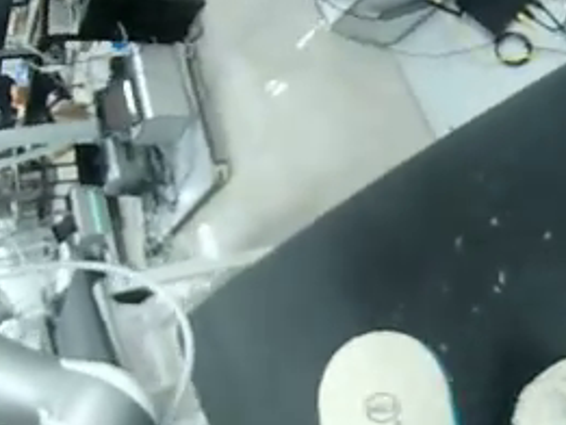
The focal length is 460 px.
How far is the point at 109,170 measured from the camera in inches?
90.51

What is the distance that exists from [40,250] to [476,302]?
165.89 inches

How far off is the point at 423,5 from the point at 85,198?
2814 mm

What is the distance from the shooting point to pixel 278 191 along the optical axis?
66.00 inches

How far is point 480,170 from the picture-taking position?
280 millimetres

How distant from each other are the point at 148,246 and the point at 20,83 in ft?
4.123

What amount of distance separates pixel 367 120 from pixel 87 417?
1.148 m

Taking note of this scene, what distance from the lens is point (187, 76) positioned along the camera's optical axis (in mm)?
2054

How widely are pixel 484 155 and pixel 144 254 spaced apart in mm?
2752

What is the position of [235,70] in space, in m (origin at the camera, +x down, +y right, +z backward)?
(-0.601, -0.204, -1.858)

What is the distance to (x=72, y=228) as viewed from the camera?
3255 mm

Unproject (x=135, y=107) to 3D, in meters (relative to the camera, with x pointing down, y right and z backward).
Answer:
(-0.481, -0.641, -1.914)

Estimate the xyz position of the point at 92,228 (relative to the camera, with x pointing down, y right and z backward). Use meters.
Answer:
(0.062, -1.365, -3.102)

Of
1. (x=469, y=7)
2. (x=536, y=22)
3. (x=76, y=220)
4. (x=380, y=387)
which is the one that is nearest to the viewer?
(x=380, y=387)

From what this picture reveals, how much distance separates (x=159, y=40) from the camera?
7.039 ft

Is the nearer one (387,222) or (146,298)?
(387,222)

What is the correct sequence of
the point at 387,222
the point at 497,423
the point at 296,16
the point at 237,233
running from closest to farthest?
the point at 497,423
the point at 387,222
the point at 296,16
the point at 237,233

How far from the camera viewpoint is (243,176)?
1.851 m

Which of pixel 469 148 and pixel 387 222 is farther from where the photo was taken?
pixel 387 222

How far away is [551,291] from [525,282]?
0.061 ft

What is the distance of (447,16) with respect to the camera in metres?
0.977

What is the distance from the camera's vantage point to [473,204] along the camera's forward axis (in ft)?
0.936

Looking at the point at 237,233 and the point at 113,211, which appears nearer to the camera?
the point at 237,233
